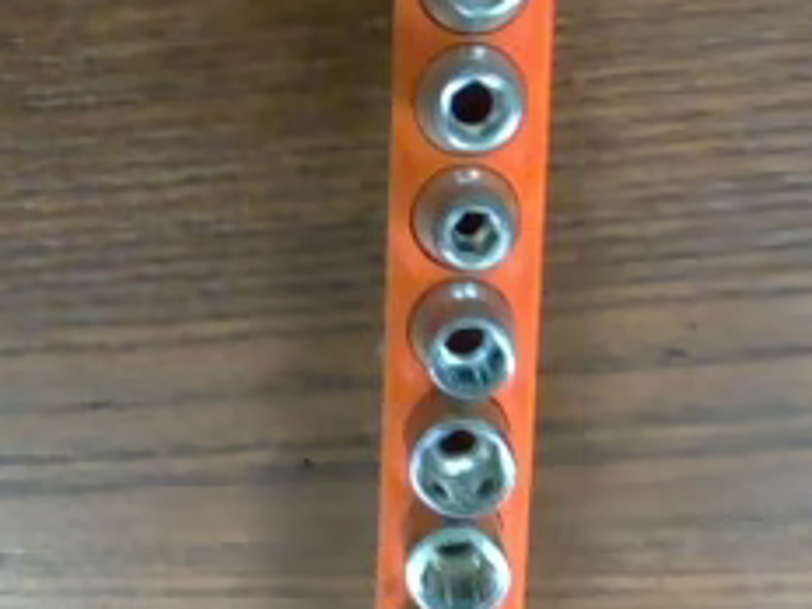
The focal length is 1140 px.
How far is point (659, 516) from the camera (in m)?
0.141
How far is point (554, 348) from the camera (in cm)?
13.7
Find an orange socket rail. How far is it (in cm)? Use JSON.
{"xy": [470, 89], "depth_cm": 11.7}
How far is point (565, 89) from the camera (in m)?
0.128
